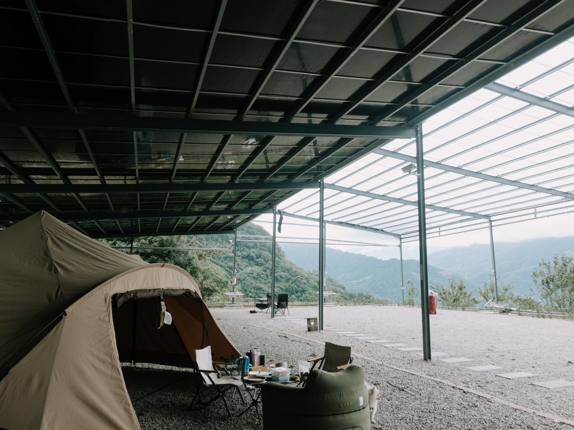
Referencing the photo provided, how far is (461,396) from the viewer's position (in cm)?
485

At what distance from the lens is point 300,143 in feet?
28.5

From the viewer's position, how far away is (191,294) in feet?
18.2

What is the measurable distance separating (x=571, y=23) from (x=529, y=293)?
16536mm

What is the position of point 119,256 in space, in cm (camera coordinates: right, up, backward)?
(-217, -54, -511)

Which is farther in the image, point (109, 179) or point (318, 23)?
point (109, 179)

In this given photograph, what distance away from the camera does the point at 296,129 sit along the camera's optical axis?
7332mm

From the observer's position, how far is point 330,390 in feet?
10.7

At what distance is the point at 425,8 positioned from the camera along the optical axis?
4477mm

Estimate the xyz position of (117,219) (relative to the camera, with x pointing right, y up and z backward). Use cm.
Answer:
(-638, -16, -1492)

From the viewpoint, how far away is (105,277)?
4.40 m

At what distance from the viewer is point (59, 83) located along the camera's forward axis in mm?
5348

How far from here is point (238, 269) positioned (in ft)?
98.6

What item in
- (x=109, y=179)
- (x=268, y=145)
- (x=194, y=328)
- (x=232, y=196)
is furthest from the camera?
(x=232, y=196)

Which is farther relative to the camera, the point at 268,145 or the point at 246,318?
the point at 246,318

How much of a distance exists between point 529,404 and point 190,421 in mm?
3818

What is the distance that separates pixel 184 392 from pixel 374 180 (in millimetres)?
11114

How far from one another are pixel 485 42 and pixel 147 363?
710cm

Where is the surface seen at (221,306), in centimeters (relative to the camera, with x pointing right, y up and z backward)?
(-345, -480, -2069)

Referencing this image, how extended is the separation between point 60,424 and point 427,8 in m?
5.48

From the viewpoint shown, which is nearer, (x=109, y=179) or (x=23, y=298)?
(x=23, y=298)

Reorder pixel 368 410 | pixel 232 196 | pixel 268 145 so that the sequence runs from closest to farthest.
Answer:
pixel 368 410, pixel 268 145, pixel 232 196

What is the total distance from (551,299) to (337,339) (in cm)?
1247
